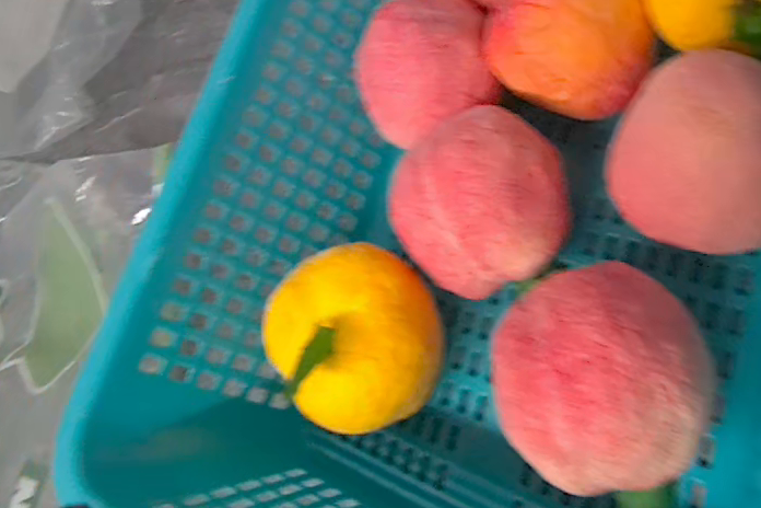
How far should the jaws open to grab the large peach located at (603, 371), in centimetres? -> ~7.3cm
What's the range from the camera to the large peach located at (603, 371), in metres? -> ~0.231m
